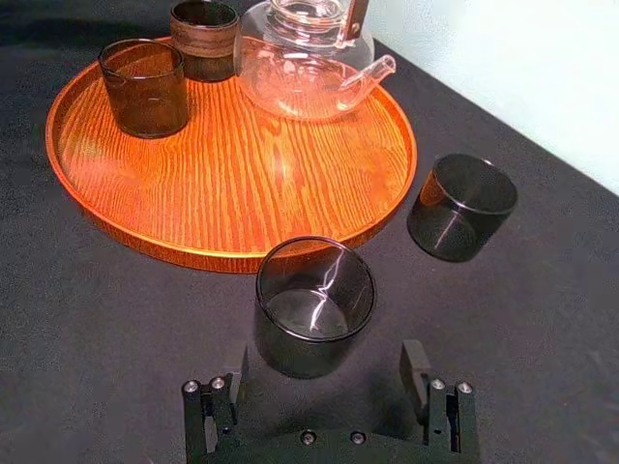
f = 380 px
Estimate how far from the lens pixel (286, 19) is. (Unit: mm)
336
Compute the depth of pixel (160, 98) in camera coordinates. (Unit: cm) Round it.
31
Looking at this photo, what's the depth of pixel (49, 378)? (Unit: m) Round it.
0.21
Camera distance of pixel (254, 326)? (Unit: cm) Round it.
23
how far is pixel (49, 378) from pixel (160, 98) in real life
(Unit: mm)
221
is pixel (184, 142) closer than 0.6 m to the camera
yep
